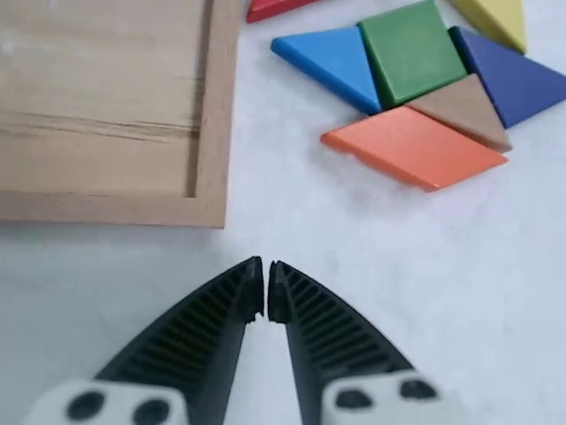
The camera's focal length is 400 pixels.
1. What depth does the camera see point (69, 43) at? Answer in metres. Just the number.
0.117
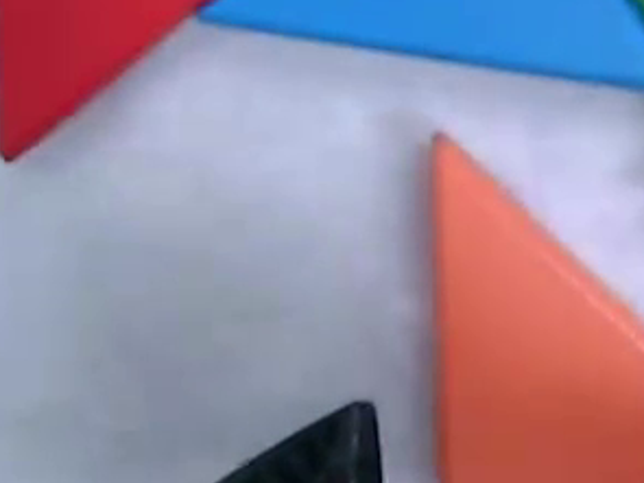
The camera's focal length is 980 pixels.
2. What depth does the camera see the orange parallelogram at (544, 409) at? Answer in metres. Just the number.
0.101
